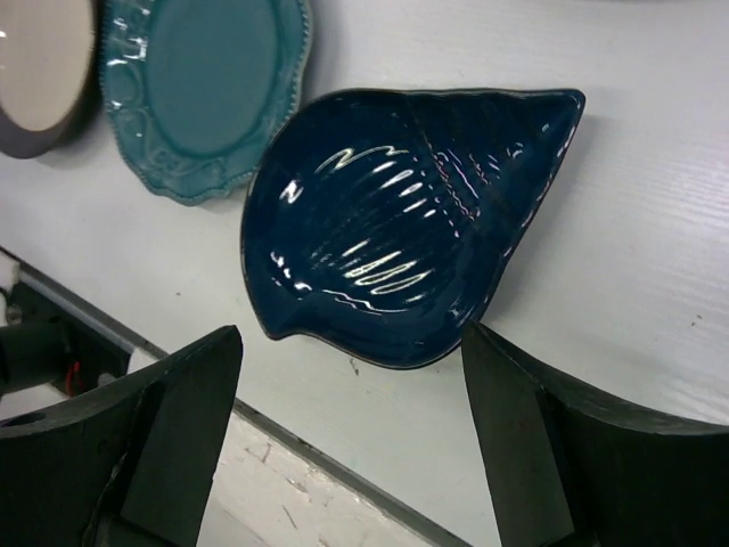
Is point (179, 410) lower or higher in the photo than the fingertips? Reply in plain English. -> In the photo, point (179, 410) appears lower than the fingertips.
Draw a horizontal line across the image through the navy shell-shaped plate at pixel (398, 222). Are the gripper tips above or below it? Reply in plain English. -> In the image, the gripper tips are below the navy shell-shaped plate at pixel (398, 222).
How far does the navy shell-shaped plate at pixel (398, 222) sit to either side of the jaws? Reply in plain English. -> To line the gripper up with the navy shell-shaped plate at pixel (398, 222), it needs to move 2.3 cm to the right.
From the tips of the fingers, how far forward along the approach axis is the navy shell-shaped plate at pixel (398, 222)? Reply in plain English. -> For the fingertips to be even with the navy shell-shaped plate at pixel (398, 222), the arm must advance 10.1 cm.
